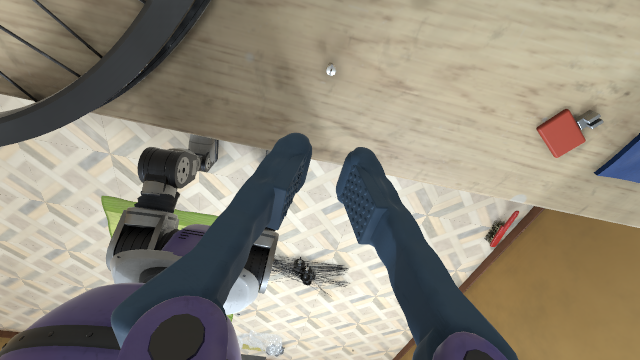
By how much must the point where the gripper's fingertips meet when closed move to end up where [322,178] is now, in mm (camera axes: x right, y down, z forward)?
(10, 0, 1192)

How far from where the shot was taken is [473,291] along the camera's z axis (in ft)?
5.640

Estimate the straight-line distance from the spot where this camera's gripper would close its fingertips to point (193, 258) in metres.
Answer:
0.081

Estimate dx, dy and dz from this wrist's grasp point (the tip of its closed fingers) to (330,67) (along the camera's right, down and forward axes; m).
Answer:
(0.005, -0.068, 0.044)

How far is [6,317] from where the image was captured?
2.136m

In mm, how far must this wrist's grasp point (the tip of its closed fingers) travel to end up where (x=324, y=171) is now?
1169

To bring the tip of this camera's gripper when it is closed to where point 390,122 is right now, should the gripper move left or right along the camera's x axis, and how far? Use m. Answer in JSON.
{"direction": "right", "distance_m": 0.055}

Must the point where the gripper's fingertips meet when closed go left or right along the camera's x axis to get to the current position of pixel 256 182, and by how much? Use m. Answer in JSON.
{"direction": "left", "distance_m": 0.025}

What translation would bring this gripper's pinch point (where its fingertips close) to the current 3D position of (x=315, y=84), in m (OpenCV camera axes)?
(-0.006, -0.064, 0.067)

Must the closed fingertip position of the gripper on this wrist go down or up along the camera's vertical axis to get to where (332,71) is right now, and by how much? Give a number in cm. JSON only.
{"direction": "up", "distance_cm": 6.6}

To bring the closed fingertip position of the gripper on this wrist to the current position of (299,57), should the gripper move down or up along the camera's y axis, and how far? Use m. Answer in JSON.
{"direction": "up", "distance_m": 0.080}

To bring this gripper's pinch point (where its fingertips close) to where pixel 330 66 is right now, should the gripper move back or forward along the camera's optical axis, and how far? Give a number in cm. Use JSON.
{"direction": "forward", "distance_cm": 4.4}

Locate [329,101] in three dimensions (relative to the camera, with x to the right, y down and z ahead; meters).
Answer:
(0.007, -0.061, 0.210)

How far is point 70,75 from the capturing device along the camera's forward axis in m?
0.200

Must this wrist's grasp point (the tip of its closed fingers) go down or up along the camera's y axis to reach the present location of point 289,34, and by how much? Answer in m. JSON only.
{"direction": "up", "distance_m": 0.092}

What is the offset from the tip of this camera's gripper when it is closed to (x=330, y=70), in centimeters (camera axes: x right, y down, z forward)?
(0.5, -6.8, 5.0)

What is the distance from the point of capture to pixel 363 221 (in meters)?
0.108
